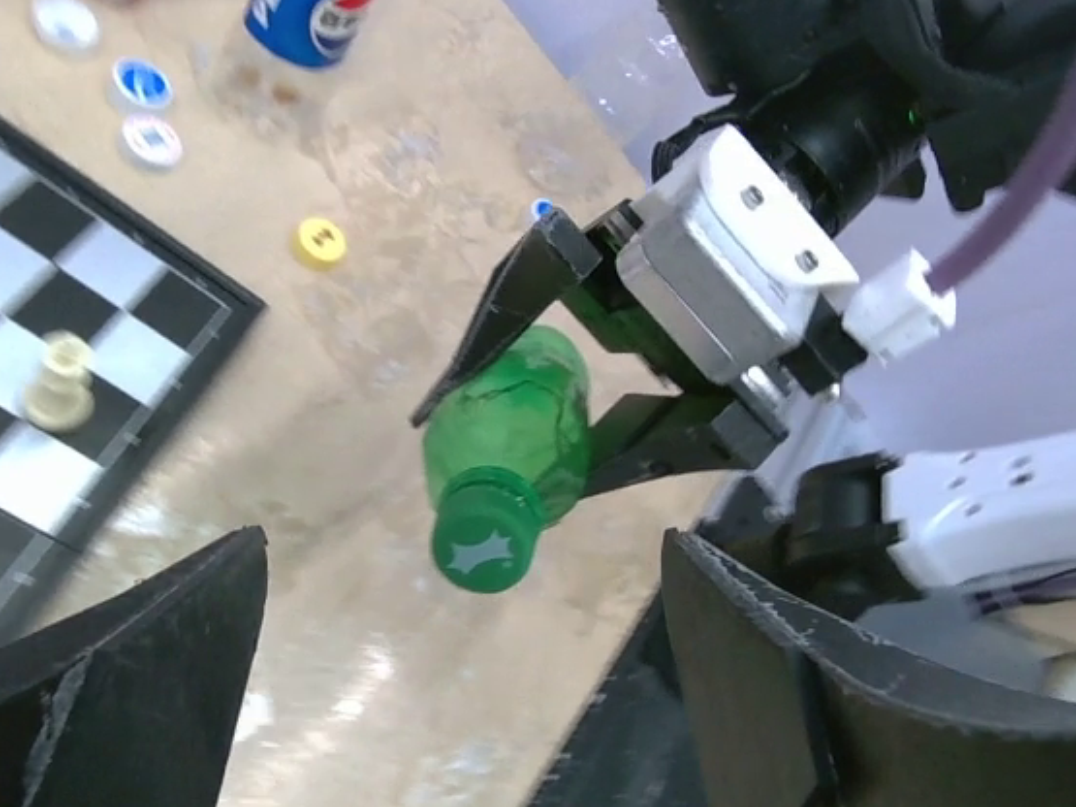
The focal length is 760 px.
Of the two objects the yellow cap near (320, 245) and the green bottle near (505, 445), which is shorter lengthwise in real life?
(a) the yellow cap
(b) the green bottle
(a) the yellow cap
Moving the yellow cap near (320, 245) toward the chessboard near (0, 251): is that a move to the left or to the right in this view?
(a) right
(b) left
(b) left
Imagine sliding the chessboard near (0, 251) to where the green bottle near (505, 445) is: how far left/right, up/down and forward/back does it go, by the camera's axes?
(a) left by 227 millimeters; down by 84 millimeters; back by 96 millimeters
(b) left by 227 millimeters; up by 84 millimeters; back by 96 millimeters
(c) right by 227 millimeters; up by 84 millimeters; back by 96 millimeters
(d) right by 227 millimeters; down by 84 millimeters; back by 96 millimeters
(d) right by 227 millimeters; down by 84 millimeters; back by 96 millimeters
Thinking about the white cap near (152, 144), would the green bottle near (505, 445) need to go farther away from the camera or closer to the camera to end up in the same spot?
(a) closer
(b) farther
(b) farther
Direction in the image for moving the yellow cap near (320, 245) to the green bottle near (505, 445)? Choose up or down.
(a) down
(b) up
(a) down
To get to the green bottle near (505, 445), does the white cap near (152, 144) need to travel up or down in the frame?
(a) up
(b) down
(b) down
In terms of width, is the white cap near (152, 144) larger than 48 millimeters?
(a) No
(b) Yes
(a) No
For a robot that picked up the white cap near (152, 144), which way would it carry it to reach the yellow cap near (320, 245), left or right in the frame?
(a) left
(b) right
(b) right
